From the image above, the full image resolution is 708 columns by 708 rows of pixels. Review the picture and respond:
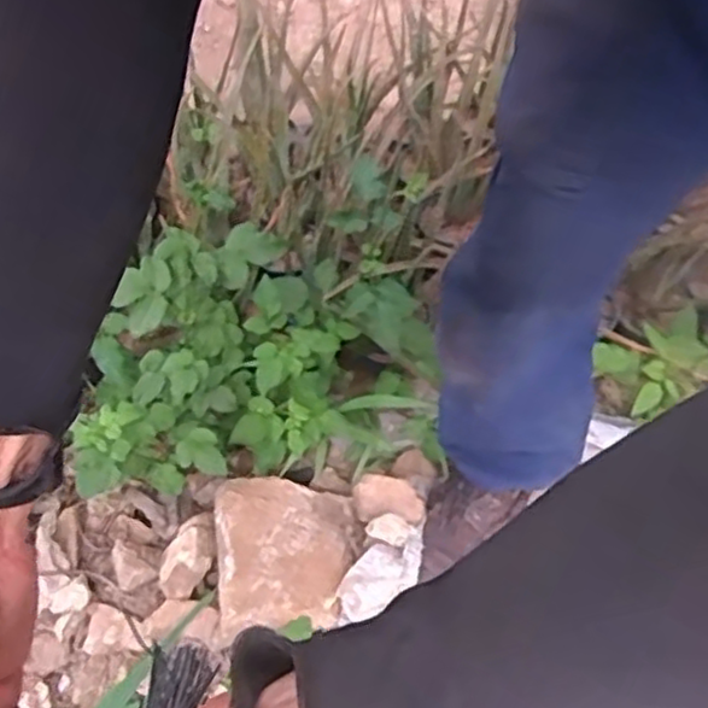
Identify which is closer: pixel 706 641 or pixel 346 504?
pixel 706 641

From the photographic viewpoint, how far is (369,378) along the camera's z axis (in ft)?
4.01

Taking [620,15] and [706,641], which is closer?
[706,641]

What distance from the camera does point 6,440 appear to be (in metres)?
0.29

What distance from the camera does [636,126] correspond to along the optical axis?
0.55 meters

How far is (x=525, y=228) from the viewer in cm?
58.0

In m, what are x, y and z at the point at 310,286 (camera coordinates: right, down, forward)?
(-0.064, -0.093, 1.058)

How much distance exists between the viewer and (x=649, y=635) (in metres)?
0.23

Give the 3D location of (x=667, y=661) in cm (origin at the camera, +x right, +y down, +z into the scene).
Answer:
(8.1, 8.1, 22.9)

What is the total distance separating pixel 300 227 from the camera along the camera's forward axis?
1145mm

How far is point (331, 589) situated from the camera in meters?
0.90

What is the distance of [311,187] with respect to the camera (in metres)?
1.15

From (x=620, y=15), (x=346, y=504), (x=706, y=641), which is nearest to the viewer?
(x=706, y=641)

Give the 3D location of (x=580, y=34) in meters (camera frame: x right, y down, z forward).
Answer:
(0.145, -0.211, 0.529)

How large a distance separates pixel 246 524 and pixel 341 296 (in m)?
0.36

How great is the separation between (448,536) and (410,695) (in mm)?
694

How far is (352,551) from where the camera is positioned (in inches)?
36.60

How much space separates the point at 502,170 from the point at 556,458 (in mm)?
335

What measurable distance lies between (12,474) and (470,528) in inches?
26.83

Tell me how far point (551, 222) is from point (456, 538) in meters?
0.45

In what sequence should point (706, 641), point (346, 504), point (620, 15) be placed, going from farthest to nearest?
point (346, 504) → point (620, 15) → point (706, 641)

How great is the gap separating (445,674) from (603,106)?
16.83 inches

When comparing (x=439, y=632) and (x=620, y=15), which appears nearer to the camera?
(x=439, y=632)
